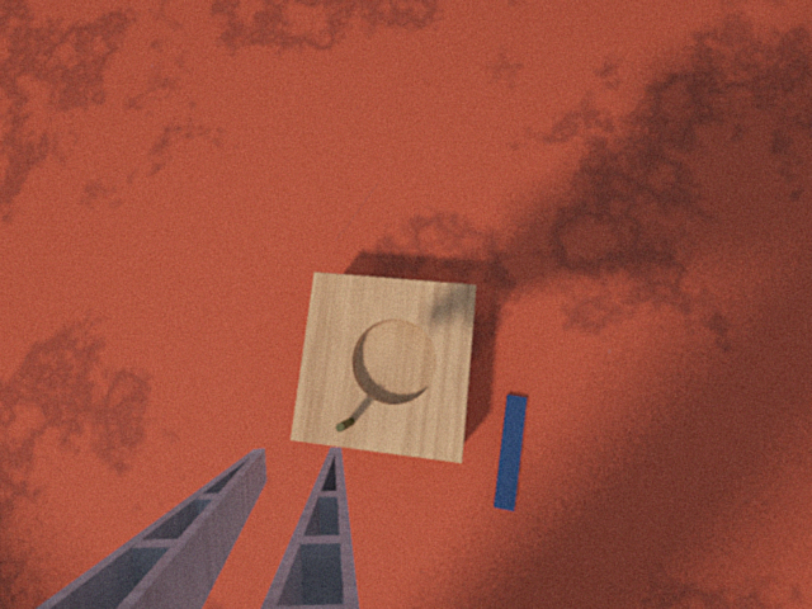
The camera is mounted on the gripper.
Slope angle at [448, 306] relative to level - 0°
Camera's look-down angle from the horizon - 79°
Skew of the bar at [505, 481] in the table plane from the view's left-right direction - 81°
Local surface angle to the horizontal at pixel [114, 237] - 0°
